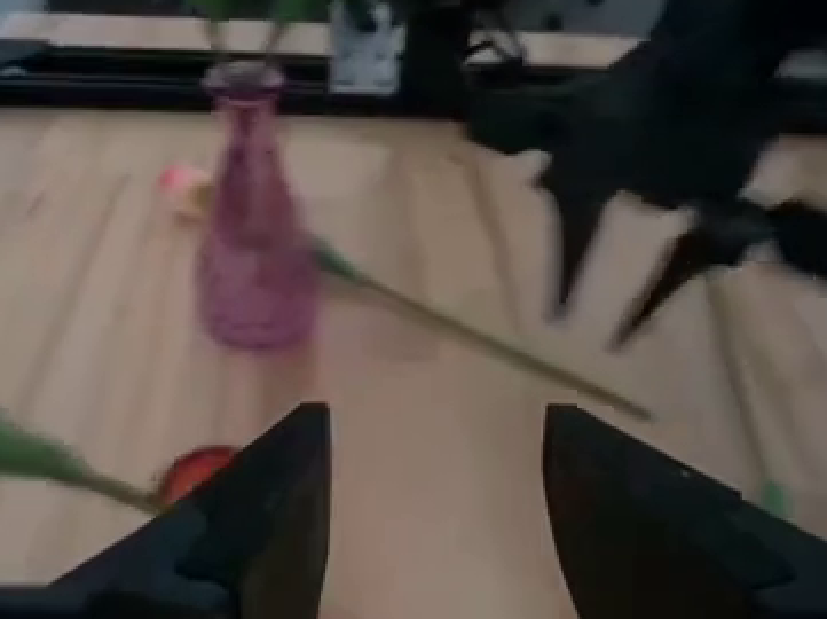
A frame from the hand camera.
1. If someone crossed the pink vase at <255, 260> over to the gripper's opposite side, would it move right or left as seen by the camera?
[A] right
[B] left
A
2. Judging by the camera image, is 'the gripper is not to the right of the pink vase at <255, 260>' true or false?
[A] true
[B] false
B
